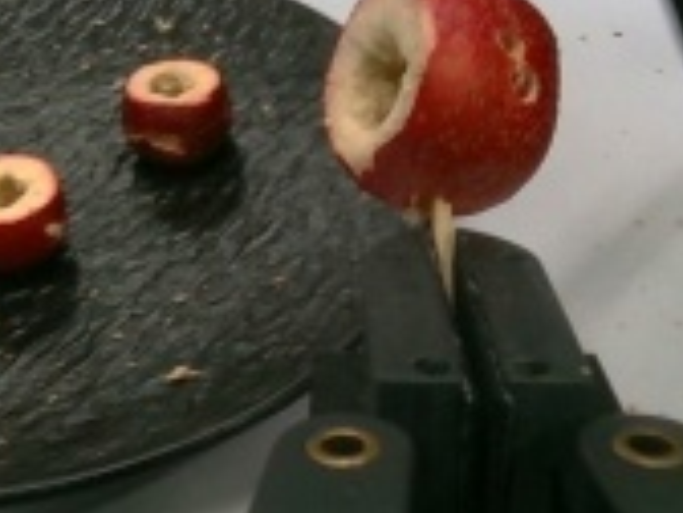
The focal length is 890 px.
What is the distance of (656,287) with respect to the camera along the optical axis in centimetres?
23.7

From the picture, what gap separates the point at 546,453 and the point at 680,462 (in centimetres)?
1.2

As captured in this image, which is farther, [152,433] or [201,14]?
[201,14]

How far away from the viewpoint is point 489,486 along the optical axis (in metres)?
0.08

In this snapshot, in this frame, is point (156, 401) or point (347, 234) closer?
point (156, 401)

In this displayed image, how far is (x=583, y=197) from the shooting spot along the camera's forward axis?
26.3 cm

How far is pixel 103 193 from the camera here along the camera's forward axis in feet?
0.78

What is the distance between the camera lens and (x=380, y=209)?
0.736 ft

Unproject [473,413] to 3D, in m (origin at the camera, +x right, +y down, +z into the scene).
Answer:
(0.013, 0.015, 0.083)

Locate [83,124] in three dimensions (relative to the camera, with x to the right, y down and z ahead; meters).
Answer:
(-0.075, -0.039, 0.259)

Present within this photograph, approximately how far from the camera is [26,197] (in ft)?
0.69

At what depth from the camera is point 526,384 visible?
7.6 centimetres

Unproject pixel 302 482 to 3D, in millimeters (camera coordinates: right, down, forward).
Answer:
(-3, 17, 67)

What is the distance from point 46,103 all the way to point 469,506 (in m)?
0.22

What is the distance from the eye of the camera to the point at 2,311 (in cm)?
20.5

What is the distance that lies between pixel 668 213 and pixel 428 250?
180 millimetres

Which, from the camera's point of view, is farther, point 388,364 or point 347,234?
point 347,234

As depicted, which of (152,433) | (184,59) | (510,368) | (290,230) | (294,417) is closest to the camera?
(510,368)

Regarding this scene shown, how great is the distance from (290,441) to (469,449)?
0.02 m

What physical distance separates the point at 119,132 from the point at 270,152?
4.5 cm

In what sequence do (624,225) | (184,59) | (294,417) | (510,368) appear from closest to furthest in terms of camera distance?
(510,368) → (294,417) → (624,225) → (184,59)

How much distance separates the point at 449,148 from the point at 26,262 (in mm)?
147

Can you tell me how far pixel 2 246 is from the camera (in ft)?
0.67
